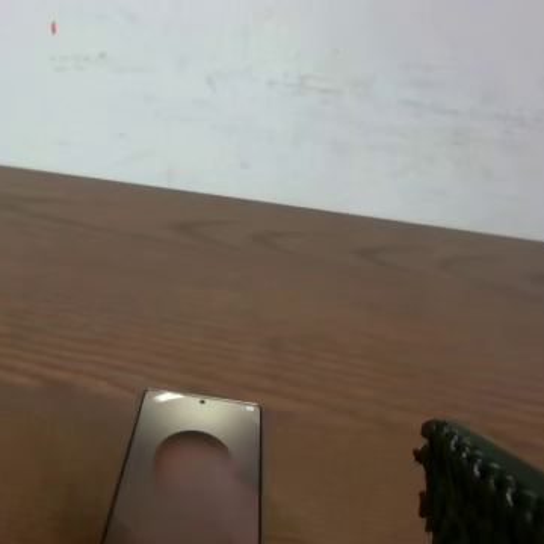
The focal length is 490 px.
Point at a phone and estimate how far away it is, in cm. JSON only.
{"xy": [189, 485], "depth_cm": 27.0}
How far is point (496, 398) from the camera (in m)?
0.36
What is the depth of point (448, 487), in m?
0.09
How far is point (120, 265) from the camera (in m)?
0.45
